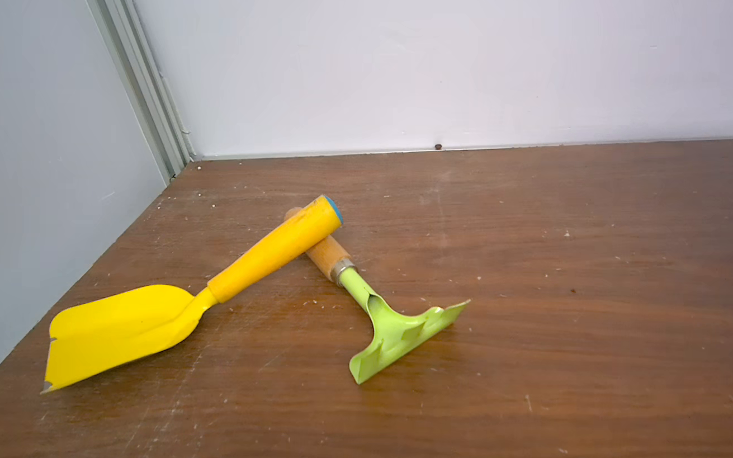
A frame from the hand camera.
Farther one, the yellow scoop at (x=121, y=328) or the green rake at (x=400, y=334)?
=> yellow scoop
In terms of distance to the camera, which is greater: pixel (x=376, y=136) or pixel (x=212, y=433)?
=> pixel (x=376, y=136)
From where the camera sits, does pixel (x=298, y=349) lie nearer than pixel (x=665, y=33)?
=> yep
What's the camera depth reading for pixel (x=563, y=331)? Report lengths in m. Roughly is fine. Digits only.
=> 0.23
